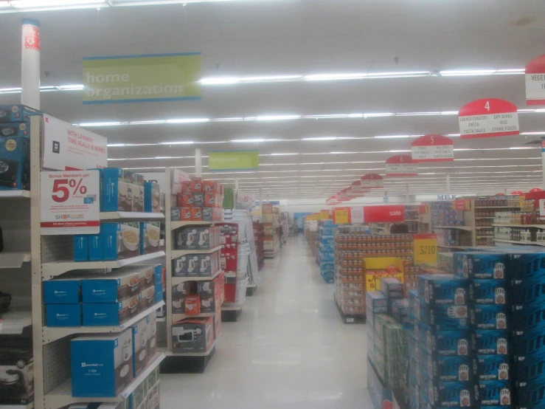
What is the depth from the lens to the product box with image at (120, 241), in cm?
251.0
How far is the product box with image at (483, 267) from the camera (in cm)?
205.5
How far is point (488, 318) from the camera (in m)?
2.033
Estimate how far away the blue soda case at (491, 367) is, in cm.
200.8
